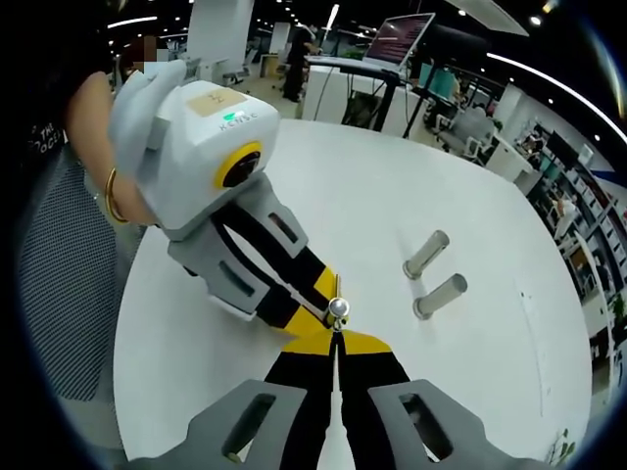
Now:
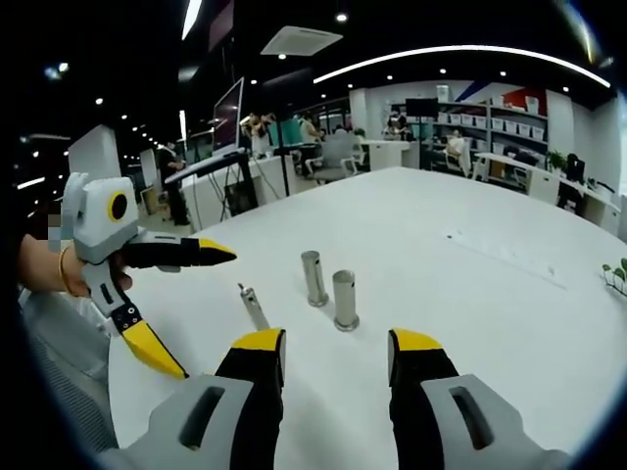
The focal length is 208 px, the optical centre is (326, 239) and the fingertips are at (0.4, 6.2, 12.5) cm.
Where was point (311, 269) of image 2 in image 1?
[432, 249]
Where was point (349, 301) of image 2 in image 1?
[443, 301]
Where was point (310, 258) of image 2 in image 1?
[439, 241]
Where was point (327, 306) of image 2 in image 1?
[415, 283]
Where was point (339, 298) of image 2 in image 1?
[439, 293]
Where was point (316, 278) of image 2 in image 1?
[429, 257]
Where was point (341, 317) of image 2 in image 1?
[423, 304]
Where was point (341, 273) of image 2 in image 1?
[458, 277]
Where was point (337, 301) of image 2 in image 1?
[434, 293]
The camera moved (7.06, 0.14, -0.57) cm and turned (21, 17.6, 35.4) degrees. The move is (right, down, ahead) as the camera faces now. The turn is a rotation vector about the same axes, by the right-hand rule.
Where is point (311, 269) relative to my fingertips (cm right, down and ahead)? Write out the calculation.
Match in image 1: (432, 249)
Lens distortion: too large to triangulate
Depth by eye ≈ 20.9 cm
Right of the camera = (x - centre x) × depth / focal length = (311 - 326) × 20.9 / 208 = -1.5 cm
Down from the camera = (y - centre y) × depth / focal length = (269 - 239) × 20.9 / 208 = 3.0 cm
Offset = (right, down, depth) - fingertips = (-1.5, 3.0, 20.9) - (0.4, 6.2, 12.5) = (-1.9, -3.2, 8.4) cm
Between the fingers? no
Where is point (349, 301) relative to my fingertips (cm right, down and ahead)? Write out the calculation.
Match in image 1: (443, 301)
Lens distortion: too large to triangulate
Depth by eye ≈ 17.9 cm
Right of the camera ≈ 2.0 cm
Down from the camera ≈ 5.5 cm
Offset = (right, down, depth) - fingertips = (2.0, 5.5, 17.9) - (0.4, 6.2, 12.5) = (1.6, -0.7, 5.4) cm
Between the fingers? no
